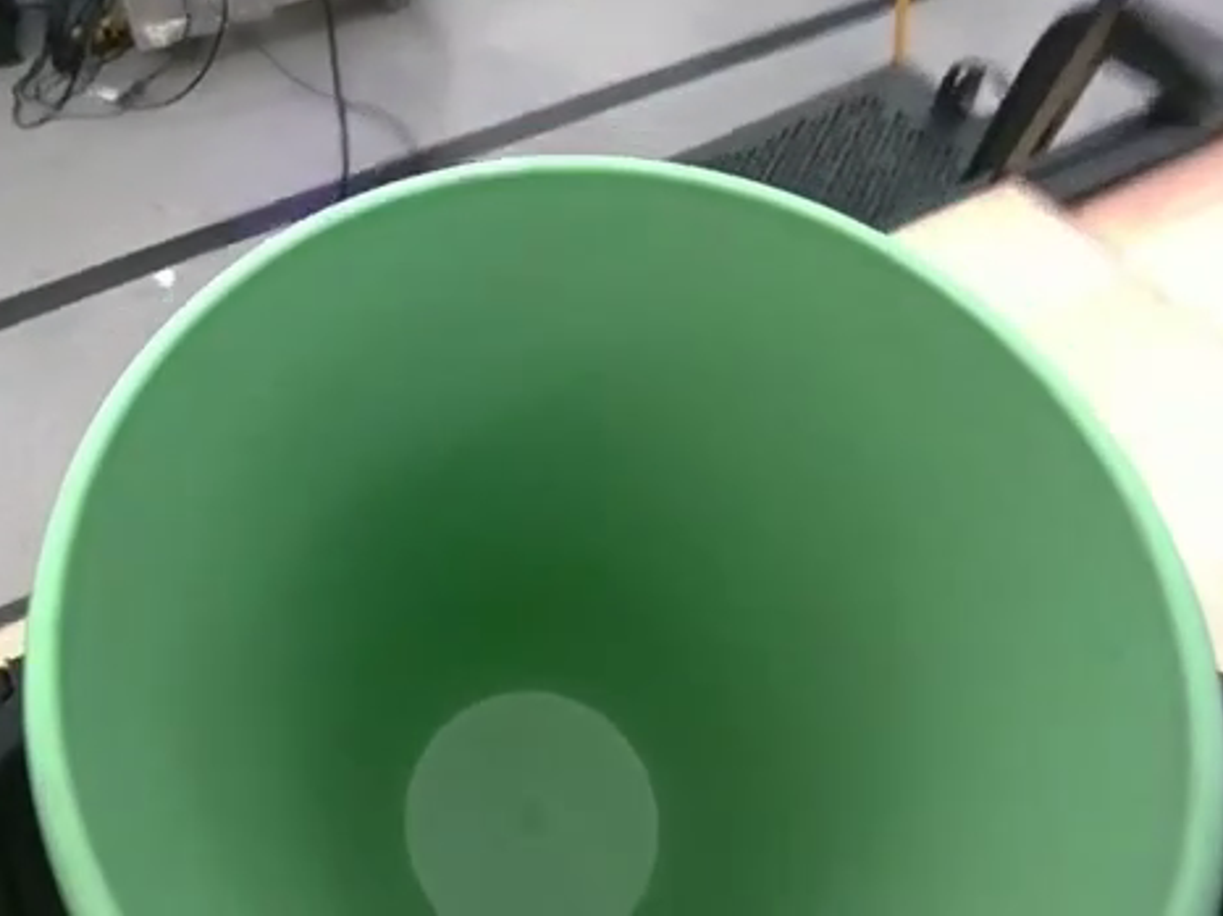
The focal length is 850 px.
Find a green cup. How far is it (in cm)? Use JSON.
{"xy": [618, 444], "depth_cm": 11.1}
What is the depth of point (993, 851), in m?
0.077
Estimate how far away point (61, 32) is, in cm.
172.8
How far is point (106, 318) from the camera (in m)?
1.359
